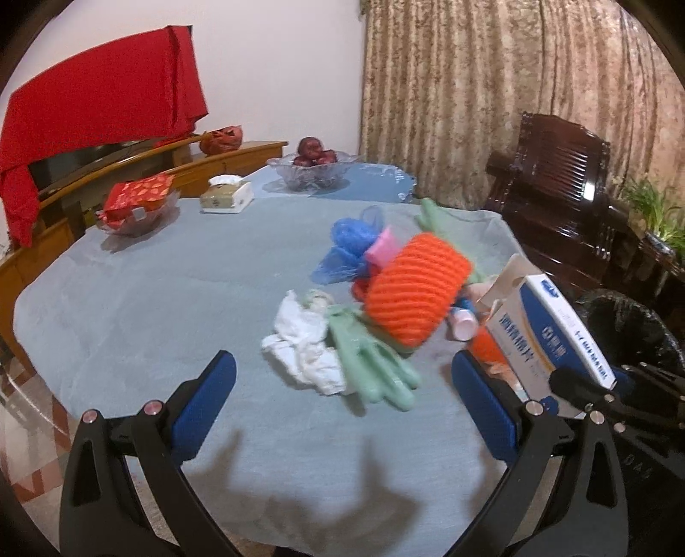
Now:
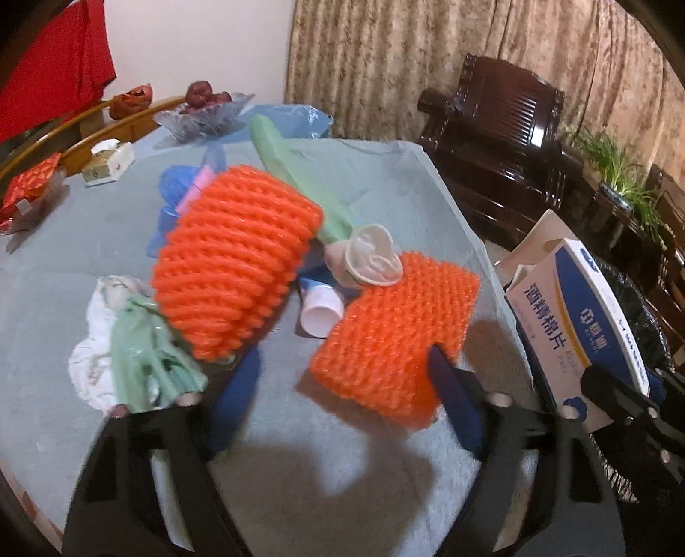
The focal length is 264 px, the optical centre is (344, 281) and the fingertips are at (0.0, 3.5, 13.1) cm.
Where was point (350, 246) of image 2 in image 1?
[483, 287]
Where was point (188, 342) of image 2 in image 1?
[396, 338]
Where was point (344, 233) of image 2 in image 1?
[477, 279]
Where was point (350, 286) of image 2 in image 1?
[480, 310]
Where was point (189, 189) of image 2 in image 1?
[377, 240]
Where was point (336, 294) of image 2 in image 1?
[472, 315]
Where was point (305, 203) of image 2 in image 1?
[463, 263]
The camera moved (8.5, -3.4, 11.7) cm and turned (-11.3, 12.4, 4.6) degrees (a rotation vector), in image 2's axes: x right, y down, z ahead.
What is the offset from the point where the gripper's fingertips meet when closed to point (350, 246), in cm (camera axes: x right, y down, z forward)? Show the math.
In image 1: (483, 287)
Lens distortion: too large to triangulate
Depth ~ 15.5 cm
Right of the camera = (x - centre x) * depth / focal length = (350 - 344) * 15.5 / 264 = 0.4 cm
Down from the camera = (y - centre y) * depth / focal length = (246 - 281) * 15.5 / 264 = -2.1 cm
From the fingertips = (right, down, depth) - fingertips = (0.4, -2.1, 15.5) - (0.0, 3.5, 13.1) = (0.4, -5.6, 2.4) cm
Would the fingertips close on that exact spot? no
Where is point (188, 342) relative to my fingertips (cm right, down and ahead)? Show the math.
In image 1: (396, 338)
Lens distortion: too large to triangulate
Depth ~ 13.9 cm
Right of the camera ~ -9.7 cm
Down from the camera ~ 3.8 cm
From the fingertips = (right, down, depth) - fingertips = (-9.7, 3.8, 13.9) - (0.0, 3.5, 13.1) = (-9.7, 0.3, 0.8) cm
Would the fingertips close on that exact spot? no
